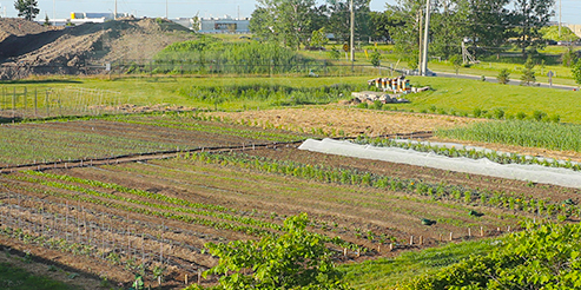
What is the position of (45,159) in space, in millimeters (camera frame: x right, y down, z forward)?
(-9237, 557, 36864)

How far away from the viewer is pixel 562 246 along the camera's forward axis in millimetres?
11446

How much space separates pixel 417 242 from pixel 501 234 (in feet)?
7.76

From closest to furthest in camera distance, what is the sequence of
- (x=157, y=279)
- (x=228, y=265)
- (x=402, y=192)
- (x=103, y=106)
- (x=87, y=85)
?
(x=228, y=265) → (x=157, y=279) → (x=402, y=192) → (x=103, y=106) → (x=87, y=85)

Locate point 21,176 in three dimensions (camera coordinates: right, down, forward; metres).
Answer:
(-9.12, 1.06, 33.19)

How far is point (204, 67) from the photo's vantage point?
76780 millimetres

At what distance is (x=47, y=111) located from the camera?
56.6 metres

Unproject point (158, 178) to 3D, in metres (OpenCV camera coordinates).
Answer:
(-4.42, 1.13, 32.78)

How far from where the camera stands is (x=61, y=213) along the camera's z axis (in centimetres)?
2625

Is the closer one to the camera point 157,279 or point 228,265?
point 228,265

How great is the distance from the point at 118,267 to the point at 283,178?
43.3ft

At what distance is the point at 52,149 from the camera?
40.0 meters

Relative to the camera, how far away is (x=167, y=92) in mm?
66923

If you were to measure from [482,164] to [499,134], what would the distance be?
840 centimetres

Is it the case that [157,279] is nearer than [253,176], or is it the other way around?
[157,279]

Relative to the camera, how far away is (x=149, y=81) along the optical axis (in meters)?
72.6

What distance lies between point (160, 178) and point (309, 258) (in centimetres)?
2150

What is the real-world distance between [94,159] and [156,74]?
4128 cm

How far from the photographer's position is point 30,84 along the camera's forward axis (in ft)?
238

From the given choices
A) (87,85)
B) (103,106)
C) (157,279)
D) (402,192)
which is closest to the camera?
(157,279)

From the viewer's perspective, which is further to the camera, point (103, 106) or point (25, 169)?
point (103, 106)

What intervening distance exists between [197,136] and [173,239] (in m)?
21.8

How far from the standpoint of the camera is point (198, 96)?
215 feet
